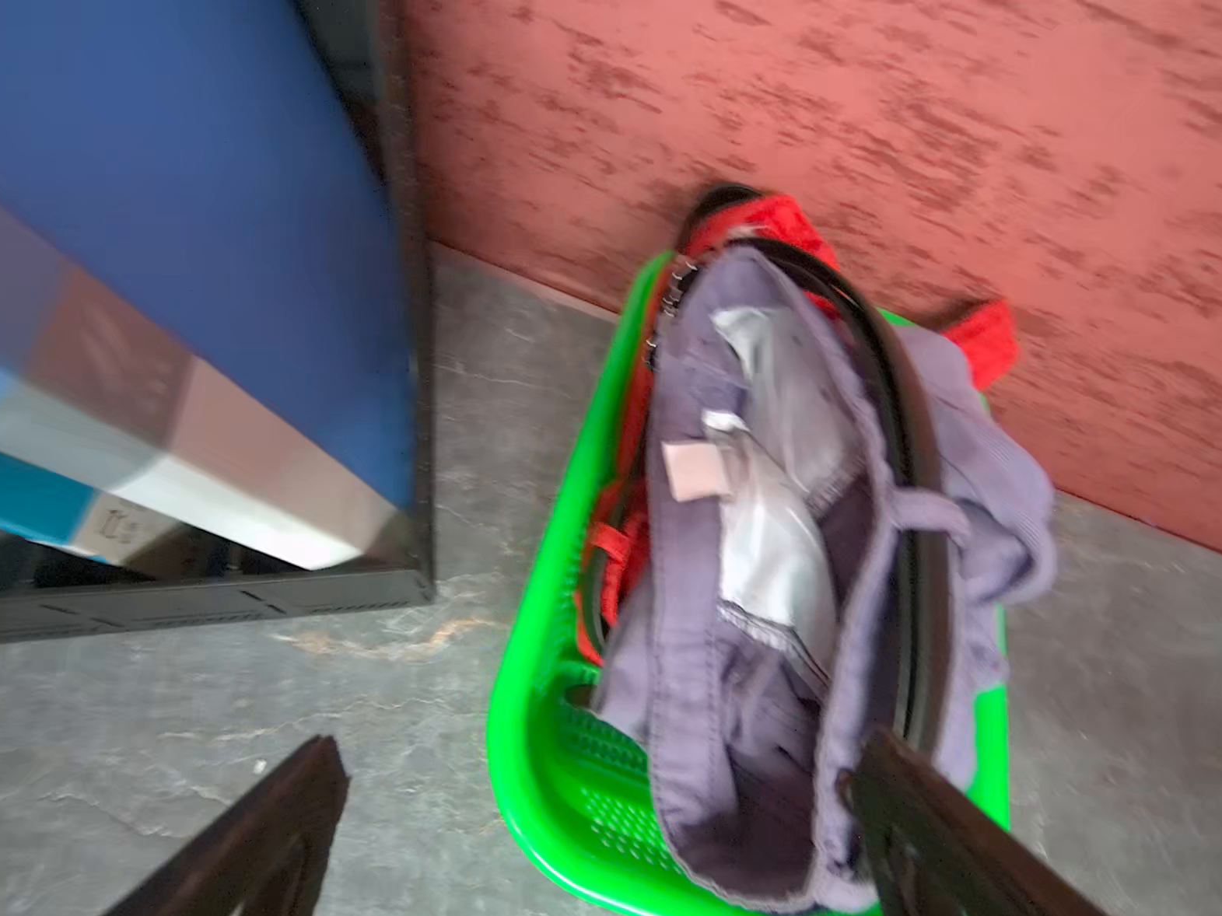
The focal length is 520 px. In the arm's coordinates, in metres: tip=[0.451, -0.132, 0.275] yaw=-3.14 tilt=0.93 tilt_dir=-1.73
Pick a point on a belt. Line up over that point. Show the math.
Belt: pixel (913, 476)
Where the gripper would land: (525, 742)
Error right in the image ≈ 0.136 m
Error up in the image ≈ 0.088 m
Image right, in the arm's axes = (cos(yaw), sin(yaw)) = (cos(-3.14), sin(-3.14)) = (-1.000, -0.002)
Image up, in the arm's axes = (-sin(yaw), cos(yaw)) = (0.002, -1.000)
Move = error right × image right + error up × image up = 0.136 × (-1.000, -0.002) + 0.088 × (0.002, -1.000) = (-0.136, -0.088) m
Target = tip + move = (0.451, -0.132) + (-0.136, -0.088) = (0.315, -0.220) m
Distance to move = √((-0.136)² + (-0.088)²) = 0.162 m
Already lined up (within 0.02 m)? 0.162 ≥ 0.02, so no
